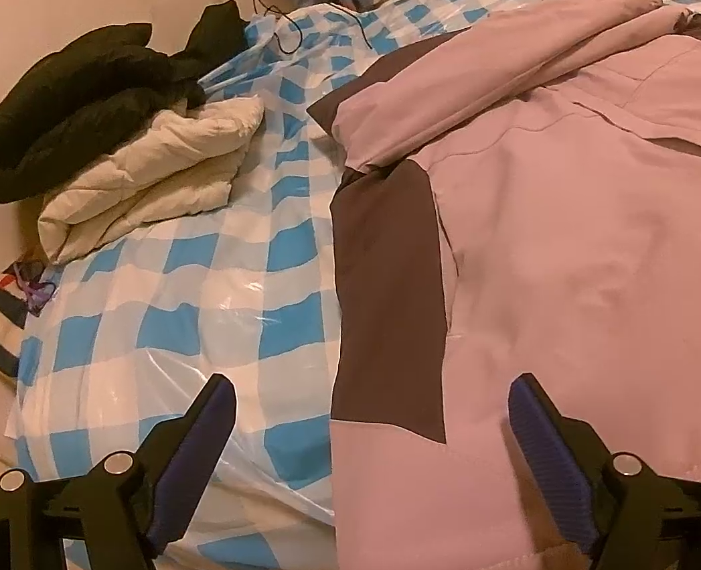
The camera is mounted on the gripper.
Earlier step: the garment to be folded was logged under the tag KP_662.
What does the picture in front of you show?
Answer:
It shows a pink jacket with dark brown panels spread on a blue and white checked covering, with folded cream and black items at the upper left and your gripper fingers at the bottom.
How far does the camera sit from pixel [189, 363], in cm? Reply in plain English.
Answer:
Pixel [189, 363] sits about 28.5 cm away.
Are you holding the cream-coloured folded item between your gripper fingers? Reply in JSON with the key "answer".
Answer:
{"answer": "no"}
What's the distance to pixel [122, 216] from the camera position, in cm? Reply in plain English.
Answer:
Approximately 42.0 cm.
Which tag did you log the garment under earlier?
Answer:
KP_662
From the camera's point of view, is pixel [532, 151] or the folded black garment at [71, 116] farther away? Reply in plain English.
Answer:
It would be the folded black garment at [71, 116].
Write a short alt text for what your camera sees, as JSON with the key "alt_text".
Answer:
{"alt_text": "A pink and brown jacket lying on a blue and white checked surface, with folded black and cream items nearby and two gripper fingers in front."}
